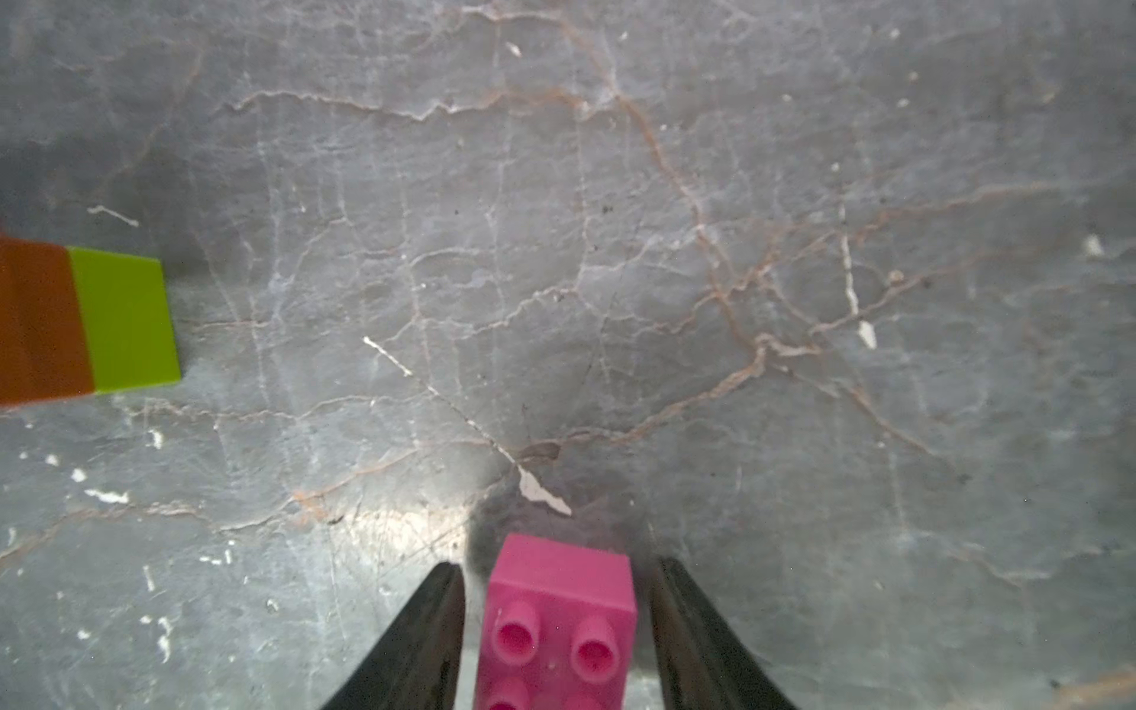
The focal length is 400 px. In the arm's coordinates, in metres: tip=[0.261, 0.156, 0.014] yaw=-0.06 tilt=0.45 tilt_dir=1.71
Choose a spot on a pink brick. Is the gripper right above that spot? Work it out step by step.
Pink brick: at (560, 614)
Where the gripper would land: (559, 580)
Gap right in the picture ≈ 0.001 m
Gap up in the picture ≈ 0.000 m
Picture right, in the arm's axes = (cos(yaw), sin(yaw)) = (cos(-0.06), sin(-0.06)) = (0.998, -0.060)
Picture up, in the arm's axes = (-sin(yaw), cos(yaw)) = (0.060, 0.998)
Move = gap right · picture right + gap up · picture up = 0.001 · (0.998, -0.060) + 0.000 · (0.060, 0.998) = (0.001, 0.000) m
New position = tip + move = (0.261, 0.156) + (0.001, 0.000) = (0.262, 0.156) m
Length of the move = √(0.001² + 0.000²) = 0.001 m
Lined up (within 0.02 m)? 0.001 < 0.02, so yes
